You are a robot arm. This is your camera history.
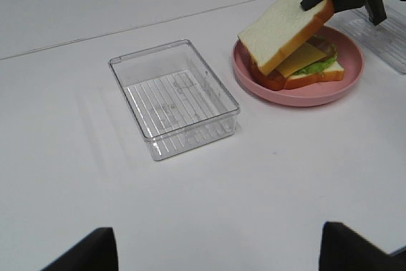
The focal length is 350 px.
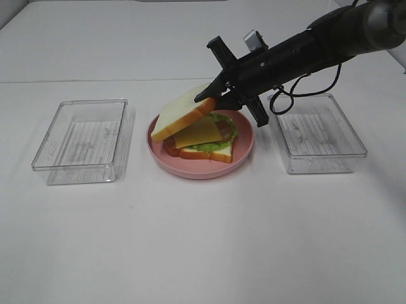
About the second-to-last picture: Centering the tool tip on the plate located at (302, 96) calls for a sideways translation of 13.2 centimeters right.
